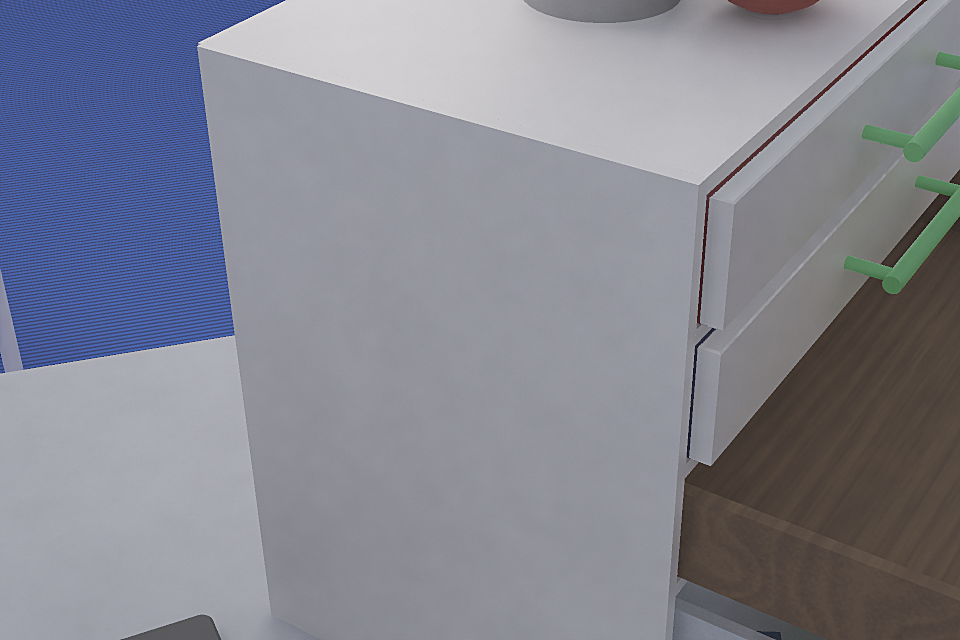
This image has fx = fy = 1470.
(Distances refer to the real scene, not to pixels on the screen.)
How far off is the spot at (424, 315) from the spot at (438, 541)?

approx. 6in

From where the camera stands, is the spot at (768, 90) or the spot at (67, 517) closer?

the spot at (768, 90)

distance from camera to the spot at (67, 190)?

approx. 121in

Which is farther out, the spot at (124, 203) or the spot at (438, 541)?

the spot at (124, 203)

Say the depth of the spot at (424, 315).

approx. 30in

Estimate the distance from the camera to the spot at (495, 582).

approx. 33in

